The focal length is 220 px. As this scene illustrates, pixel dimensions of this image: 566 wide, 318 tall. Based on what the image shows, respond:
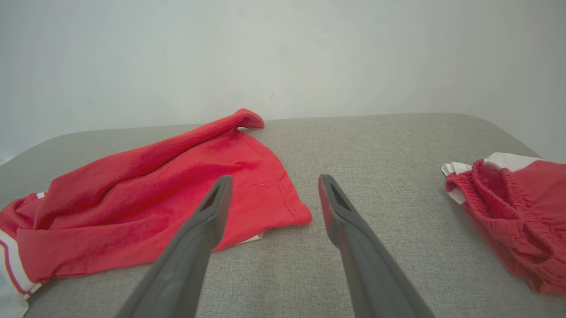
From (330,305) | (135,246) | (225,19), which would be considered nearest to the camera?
(330,305)

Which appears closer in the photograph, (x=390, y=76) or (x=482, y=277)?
(x=482, y=277)

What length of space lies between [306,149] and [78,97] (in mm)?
759

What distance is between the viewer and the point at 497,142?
1.089ft

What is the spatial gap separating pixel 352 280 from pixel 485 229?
0.20m

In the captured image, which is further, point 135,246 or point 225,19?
point 225,19

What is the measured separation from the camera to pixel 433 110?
1.836 ft

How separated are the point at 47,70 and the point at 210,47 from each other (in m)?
0.53

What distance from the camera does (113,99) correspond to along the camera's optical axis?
642 mm

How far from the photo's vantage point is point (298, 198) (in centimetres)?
25.2

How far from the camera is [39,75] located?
62.5cm

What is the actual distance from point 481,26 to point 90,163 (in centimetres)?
74.1

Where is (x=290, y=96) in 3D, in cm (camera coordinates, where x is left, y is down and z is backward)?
(-2.4, -16.5, -58.3)

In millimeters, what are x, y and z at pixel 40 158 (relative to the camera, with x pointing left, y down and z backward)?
(496, 2, -426)

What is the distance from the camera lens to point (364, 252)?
6.9 centimetres

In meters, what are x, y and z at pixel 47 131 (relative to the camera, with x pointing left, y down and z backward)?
(0.843, -0.094, -0.746)

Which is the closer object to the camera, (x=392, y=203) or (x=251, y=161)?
(x=392, y=203)

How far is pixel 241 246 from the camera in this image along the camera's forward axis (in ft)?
0.70

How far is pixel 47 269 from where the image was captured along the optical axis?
0.20 meters

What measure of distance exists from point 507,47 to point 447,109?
0.571 ft

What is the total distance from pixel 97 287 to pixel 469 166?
41.6cm

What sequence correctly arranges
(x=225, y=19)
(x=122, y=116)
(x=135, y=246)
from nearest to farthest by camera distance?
(x=135, y=246), (x=225, y=19), (x=122, y=116)

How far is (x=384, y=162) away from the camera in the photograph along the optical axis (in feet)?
0.97
